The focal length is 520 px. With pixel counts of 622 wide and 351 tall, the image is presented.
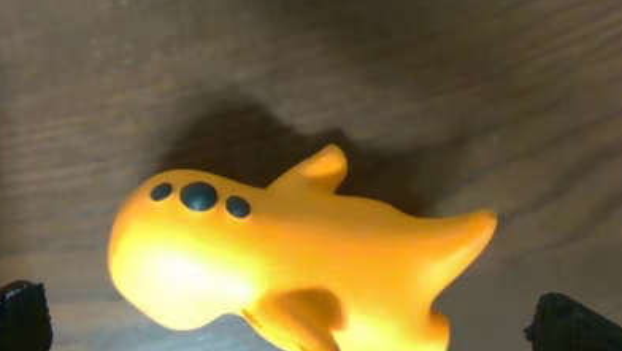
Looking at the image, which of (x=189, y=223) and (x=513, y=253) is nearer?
(x=189, y=223)

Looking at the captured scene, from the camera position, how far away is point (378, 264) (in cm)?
19.1

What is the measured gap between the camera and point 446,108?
0.25m

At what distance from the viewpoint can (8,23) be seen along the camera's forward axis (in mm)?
246

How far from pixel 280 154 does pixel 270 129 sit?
0.01m

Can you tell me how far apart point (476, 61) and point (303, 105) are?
87mm

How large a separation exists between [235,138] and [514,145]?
0.443 ft

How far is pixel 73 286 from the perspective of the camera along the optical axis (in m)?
0.25

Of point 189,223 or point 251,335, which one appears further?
point 251,335

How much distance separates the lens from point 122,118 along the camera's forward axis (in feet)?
0.81

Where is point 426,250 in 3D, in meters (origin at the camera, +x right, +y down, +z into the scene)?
(0.042, 0.027, 0.193)

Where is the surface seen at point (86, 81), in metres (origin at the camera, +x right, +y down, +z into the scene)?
(-0.112, -0.046, 0.247)

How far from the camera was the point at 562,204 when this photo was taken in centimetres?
25.3

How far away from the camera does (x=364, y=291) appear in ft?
0.62

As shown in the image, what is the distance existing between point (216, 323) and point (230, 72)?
12.1 centimetres

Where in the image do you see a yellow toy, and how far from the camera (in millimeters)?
(291,261), 189 millimeters

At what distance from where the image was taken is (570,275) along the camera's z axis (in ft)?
0.83

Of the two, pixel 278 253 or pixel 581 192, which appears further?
pixel 581 192
